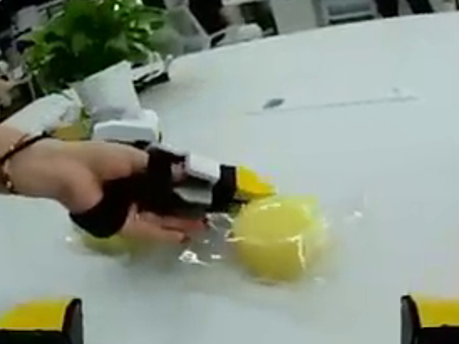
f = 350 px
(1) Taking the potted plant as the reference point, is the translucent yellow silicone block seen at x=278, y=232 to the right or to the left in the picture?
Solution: right
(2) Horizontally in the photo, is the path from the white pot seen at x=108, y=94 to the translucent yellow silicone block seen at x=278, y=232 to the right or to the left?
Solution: right
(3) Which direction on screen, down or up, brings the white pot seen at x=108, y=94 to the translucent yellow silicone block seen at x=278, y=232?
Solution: down
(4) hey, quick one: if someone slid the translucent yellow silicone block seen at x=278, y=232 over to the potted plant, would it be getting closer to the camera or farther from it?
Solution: farther
